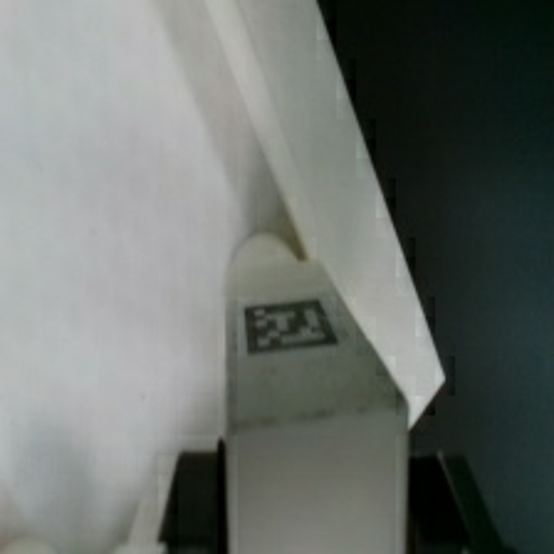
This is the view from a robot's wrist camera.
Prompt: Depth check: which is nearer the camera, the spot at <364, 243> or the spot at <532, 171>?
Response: the spot at <364, 243>

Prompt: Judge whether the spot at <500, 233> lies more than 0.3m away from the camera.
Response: no

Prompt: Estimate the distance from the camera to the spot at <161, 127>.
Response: approximately 0.143m

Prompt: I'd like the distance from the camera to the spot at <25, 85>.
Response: approximately 0.136m

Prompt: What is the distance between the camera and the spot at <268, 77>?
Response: approximately 0.121m

